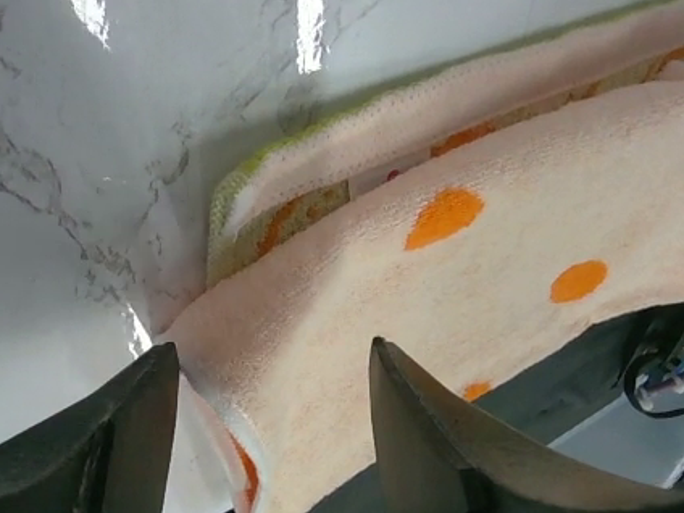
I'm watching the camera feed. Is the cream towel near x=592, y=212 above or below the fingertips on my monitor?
The cream towel near x=592, y=212 appears above the fingertips in the photo.
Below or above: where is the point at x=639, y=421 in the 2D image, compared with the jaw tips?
The point at x=639, y=421 appears below the jaw tips in the 2D image.
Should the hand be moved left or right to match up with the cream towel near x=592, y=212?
For the cream towel near x=592, y=212, it's right.
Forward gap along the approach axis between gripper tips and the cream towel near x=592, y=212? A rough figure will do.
3 inches in the pointing direction.
